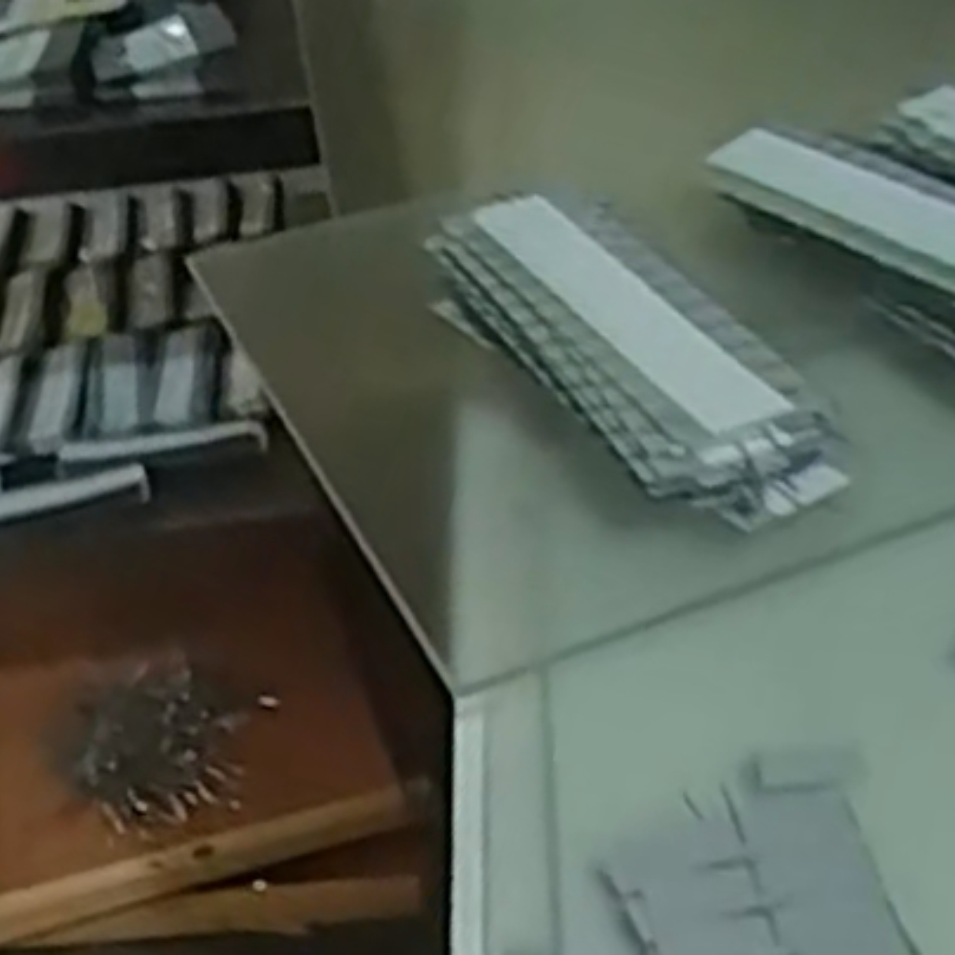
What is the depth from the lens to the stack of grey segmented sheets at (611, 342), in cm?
38.4
